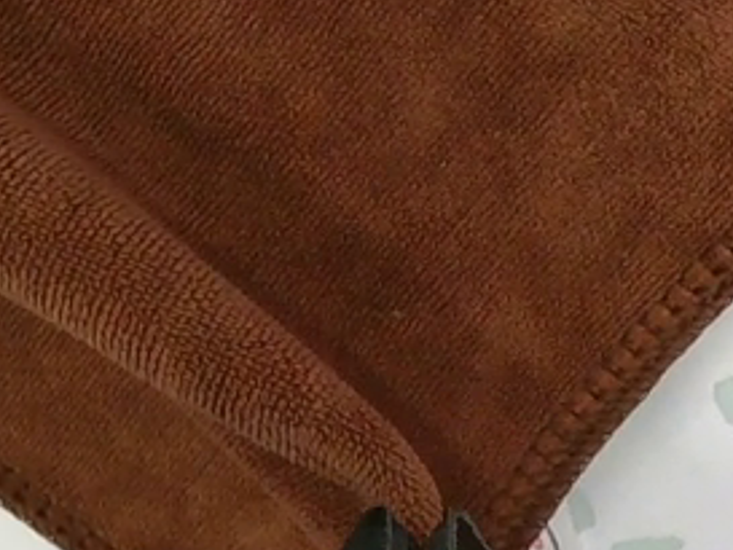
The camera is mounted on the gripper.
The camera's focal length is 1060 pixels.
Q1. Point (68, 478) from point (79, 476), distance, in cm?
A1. The straight-line distance between point (68, 478) and point (79, 476) is 0.2 cm.

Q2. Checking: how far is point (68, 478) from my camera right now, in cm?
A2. From where the picture was taken, point (68, 478) is about 19.0 cm away.

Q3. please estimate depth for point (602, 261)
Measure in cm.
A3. The distance between the lens and point (602, 261) is 17.0 cm.

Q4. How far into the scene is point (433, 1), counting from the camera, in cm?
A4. The distance between the camera and point (433, 1) comes out to 16.7 cm.

